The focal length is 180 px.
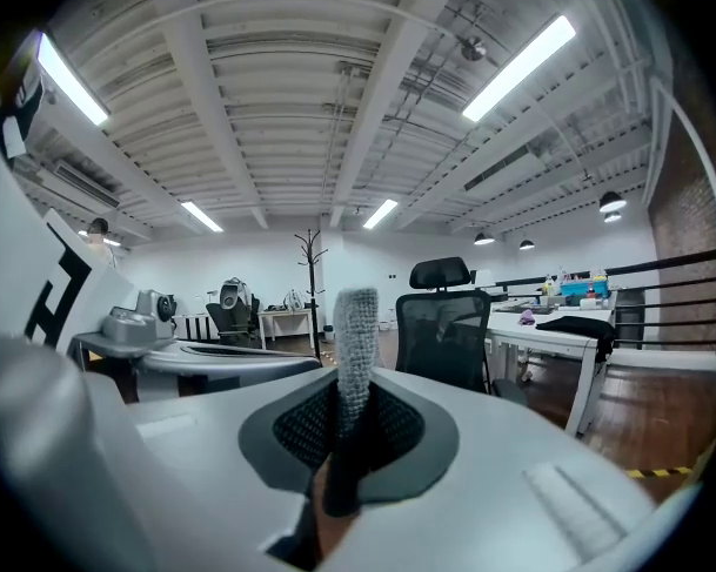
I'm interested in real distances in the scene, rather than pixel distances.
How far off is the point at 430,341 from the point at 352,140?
7.289 feet

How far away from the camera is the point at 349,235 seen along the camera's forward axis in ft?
14.32

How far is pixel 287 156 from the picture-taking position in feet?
6.76

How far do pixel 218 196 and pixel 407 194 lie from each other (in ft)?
12.42

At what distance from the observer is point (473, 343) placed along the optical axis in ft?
2.48

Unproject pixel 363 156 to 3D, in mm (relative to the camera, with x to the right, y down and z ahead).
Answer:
(75, -1596, 1893)

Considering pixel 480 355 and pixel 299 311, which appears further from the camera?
pixel 299 311

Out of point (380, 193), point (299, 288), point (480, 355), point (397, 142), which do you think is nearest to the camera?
point (480, 355)

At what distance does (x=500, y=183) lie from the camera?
2.33m

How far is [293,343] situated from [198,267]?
2815mm

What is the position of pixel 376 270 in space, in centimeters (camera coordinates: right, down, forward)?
(48.1, -39.1, 451.3)

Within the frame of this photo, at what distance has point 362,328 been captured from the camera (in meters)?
0.09

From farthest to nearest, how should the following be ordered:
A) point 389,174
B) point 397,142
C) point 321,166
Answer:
1. point 389,174
2. point 321,166
3. point 397,142

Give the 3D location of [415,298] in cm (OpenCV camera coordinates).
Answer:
(34.1, 7.8, 102.5)

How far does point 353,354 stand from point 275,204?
4105 mm

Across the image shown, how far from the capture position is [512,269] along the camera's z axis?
465.5 centimetres

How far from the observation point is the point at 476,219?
13.359 feet

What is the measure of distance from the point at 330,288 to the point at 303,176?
7.821ft

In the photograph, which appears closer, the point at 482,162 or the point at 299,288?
the point at 482,162

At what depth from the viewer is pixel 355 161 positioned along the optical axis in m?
1.97

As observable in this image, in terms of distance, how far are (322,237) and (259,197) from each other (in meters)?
1.66

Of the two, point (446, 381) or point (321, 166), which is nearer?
point (446, 381)

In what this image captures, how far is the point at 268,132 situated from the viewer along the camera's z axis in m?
1.56
